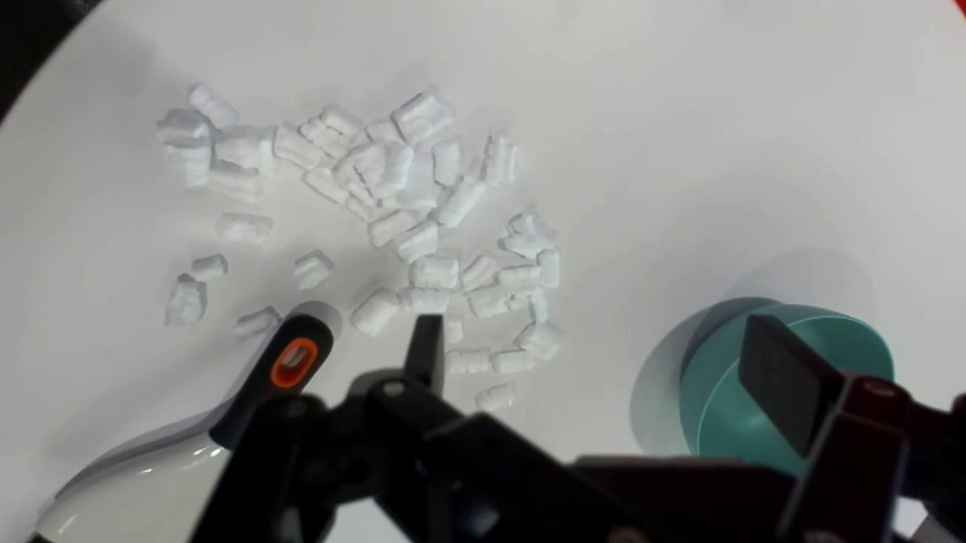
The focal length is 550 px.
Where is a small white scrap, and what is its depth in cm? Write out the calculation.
Position in the image: (370, 317)
Endpoints: (359, 329), (395, 294)
Size in pixels = √((395 − 359)² + (329 − 294)²) = 50 px
Real size ≈ 3.6 cm
Distance = focal length × real size / size in pixels = 550 × 3.6 / 50 = 39.6 cm
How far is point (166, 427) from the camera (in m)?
0.39
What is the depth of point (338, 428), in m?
0.11
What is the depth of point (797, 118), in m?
0.42
